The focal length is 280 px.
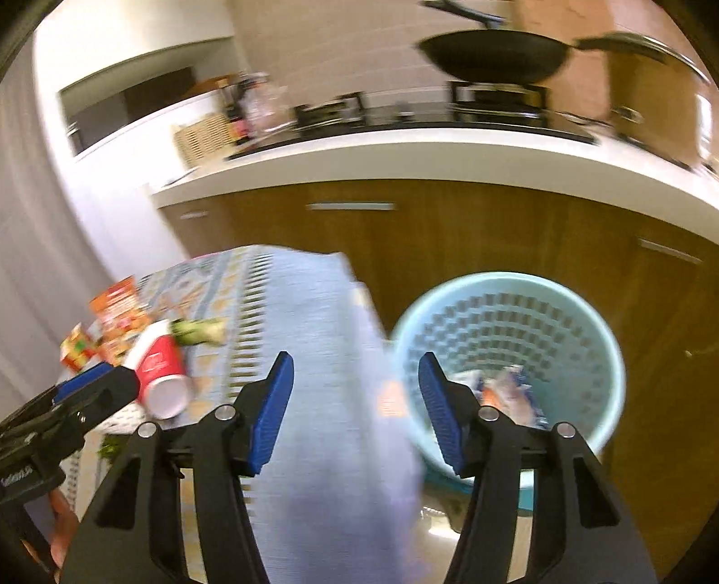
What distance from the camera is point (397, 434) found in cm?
18.3

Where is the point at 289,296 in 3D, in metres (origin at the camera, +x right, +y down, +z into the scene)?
(-0.076, 0.005, 0.297)

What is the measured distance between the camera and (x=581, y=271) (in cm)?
30.3

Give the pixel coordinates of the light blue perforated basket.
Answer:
(599, 333)

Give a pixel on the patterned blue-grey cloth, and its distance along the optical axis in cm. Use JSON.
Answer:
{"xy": [310, 342], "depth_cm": 24.8}

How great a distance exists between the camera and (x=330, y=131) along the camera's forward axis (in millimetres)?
417

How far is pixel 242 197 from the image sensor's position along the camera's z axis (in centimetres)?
50.5

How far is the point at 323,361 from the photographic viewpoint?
23.1cm

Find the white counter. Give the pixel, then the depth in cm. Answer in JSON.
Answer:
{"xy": [427, 152], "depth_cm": 29.4}

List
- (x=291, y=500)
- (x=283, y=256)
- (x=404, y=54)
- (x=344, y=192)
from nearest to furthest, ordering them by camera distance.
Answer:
(x=291, y=500)
(x=283, y=256)
(x=344, y=192)
(x=404, y=54)

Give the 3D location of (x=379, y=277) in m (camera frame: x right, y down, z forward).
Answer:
(0.036, -0.027, 0.499)

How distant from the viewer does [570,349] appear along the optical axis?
0.961 feet

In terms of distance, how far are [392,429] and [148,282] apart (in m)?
0.483

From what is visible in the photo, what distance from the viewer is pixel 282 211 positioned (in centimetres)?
48.7

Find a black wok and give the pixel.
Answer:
(495, 53)

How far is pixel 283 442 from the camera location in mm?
184

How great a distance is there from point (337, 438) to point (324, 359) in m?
0.072

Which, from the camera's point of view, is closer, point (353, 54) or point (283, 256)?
point (283, 256)

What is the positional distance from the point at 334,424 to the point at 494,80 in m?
0.579

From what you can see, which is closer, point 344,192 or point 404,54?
point 344,192

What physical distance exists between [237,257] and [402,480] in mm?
363

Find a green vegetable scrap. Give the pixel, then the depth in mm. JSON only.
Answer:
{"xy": [199, 332], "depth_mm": 262}
